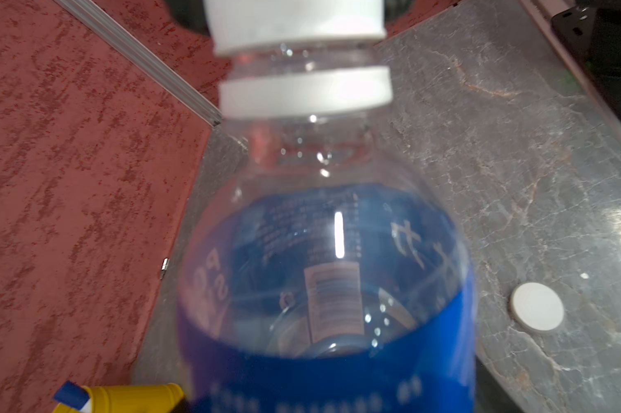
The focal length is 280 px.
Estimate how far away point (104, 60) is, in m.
0.578
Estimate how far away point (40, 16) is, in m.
0.500
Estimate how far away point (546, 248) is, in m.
0.269
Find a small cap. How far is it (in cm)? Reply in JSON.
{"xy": [537, 305], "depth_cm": 24.4}
